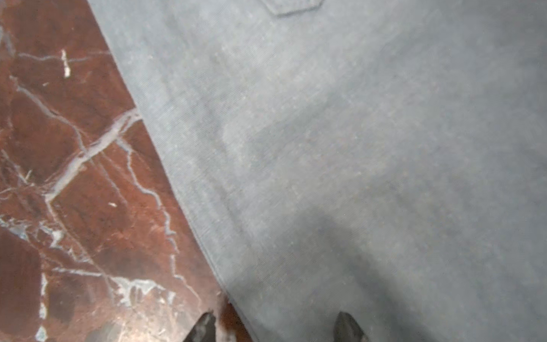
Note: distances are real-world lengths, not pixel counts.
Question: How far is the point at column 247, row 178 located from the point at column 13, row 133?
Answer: About 111 millimeters

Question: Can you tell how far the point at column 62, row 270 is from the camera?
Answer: About 109 millimeters

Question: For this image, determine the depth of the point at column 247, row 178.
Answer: About 98 millimeters

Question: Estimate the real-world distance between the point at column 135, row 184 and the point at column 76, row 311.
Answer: About 57 millimeters

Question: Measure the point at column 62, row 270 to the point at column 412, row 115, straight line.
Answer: About 154 millimeters

